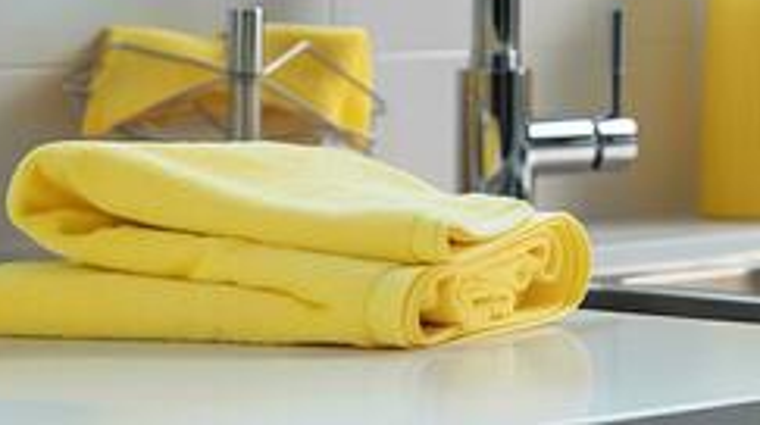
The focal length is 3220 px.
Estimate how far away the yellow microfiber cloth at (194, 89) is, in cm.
197.3
